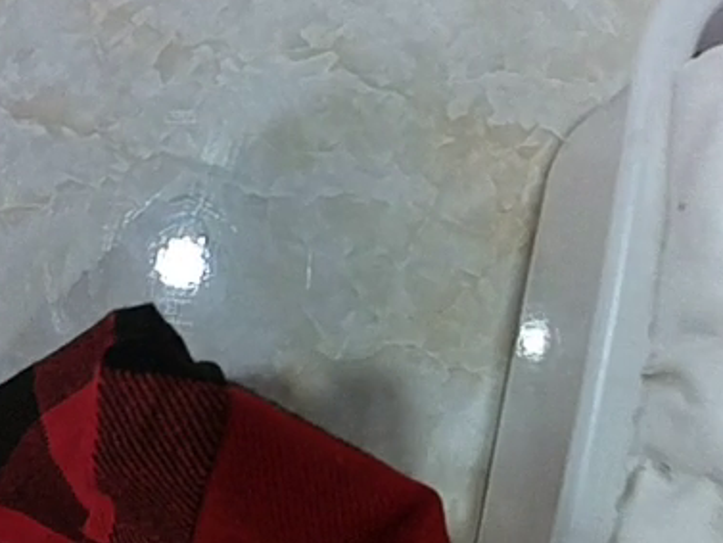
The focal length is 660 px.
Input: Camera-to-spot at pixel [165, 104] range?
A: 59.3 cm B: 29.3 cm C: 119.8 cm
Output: B: 29.3 cm
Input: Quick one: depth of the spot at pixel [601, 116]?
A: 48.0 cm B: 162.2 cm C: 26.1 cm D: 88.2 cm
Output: C: 26.1 cm
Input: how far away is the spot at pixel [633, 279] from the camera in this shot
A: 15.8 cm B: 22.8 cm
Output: A: 15.8 cm
